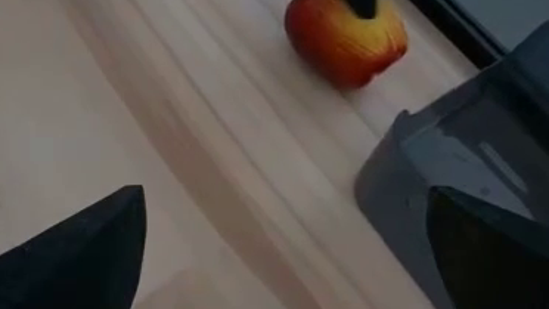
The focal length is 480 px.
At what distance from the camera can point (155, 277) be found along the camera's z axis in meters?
0.280

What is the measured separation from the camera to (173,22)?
0.361 meters

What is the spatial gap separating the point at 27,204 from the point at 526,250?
273 millimetres

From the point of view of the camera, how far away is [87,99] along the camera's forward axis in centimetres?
31.6

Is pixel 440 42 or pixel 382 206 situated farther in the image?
pixel 440 42

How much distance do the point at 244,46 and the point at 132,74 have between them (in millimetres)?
90

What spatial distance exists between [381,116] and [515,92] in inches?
4.47

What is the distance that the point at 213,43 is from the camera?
14.23 inches

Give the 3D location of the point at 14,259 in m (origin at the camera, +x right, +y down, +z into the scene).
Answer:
(-0.038, 0.015, 0.068)

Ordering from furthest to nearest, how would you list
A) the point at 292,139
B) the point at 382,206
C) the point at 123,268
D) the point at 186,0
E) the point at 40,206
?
the point at 186,0
the point at 292,139
the point at 382,206
the point at 40,206
the point at 123,268

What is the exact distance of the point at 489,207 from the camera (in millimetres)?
98

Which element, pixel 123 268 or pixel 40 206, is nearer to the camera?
pixel 123 268

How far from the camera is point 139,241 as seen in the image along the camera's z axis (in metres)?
0.099

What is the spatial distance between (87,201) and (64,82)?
88 mm

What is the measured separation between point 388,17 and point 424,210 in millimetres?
147

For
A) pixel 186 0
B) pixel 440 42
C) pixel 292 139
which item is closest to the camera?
pixel 292 139

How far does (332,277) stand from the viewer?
0.308 meters

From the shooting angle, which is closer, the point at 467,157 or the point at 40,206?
the point at 40,206

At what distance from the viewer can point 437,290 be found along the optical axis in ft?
1.001

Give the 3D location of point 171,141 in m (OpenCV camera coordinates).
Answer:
(-0.069, -0.009, 0.319)

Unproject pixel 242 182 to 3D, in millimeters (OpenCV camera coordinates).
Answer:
(-22, 18, 320)

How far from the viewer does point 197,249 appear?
29.3cm
